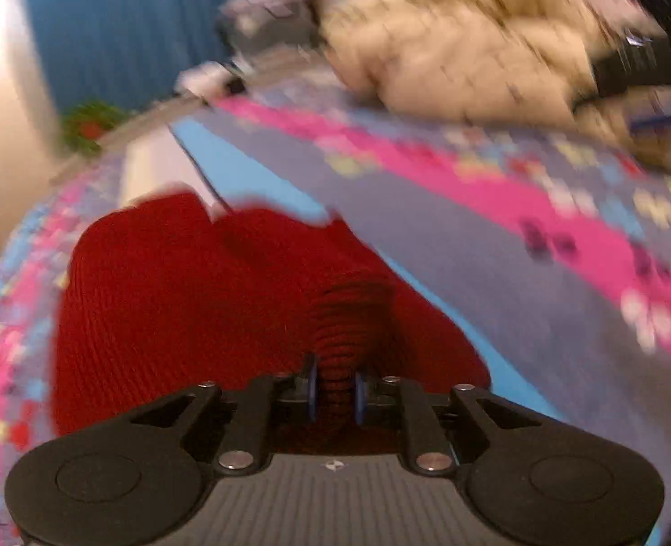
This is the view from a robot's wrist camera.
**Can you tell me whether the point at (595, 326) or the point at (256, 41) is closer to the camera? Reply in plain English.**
The point at (595, 326) and the point at (256, 41) differ in depth, and the closer of them is the point at (595, 326).

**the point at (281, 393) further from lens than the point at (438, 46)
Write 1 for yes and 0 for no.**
0

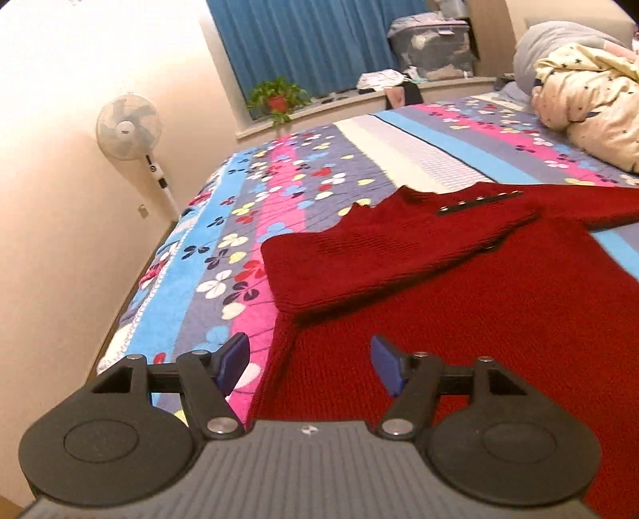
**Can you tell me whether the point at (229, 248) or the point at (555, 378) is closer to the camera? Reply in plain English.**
The point at (229, 248) and the point at (555, 378) differ in depth, and the closer of them is the point at (555, 378).

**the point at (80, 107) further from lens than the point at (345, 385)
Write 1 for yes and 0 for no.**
1

